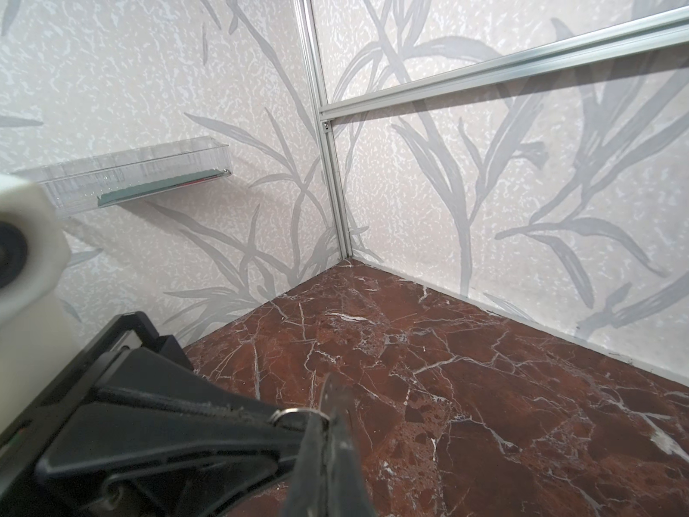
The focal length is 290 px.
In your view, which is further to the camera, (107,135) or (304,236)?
(304,236)

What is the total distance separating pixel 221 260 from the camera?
2.367 feet

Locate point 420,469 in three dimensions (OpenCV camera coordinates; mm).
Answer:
(90, 238, 356)

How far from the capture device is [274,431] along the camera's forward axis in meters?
0.096

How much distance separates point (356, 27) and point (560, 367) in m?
0.698

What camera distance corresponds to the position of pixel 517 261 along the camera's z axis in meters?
0.555

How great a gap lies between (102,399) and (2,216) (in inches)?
2.55

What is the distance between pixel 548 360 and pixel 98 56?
90.5cm

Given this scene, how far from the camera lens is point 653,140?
1.245ft

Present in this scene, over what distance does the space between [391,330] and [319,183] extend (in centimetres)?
46.3

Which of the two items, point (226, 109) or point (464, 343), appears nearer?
point (464, 343)

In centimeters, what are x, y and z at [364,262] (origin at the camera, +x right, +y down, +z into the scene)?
(5.5, 1.2, 85.4)

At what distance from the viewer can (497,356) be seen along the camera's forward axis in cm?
48.7

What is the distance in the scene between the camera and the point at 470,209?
588 millimetres

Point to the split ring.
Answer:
(295, 414)

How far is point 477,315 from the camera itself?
578mm

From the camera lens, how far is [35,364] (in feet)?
0.322
